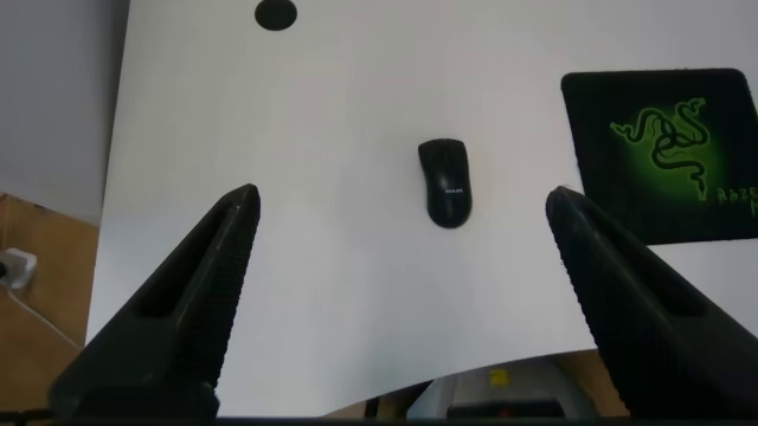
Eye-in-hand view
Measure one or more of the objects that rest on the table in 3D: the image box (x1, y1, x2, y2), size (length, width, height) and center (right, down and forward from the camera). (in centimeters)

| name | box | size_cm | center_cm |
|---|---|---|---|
| black computer mouse | [418, 138, 473, 228] | [10.5, 5.4, 3.4] | [8.0, -3.6, 46.6] |

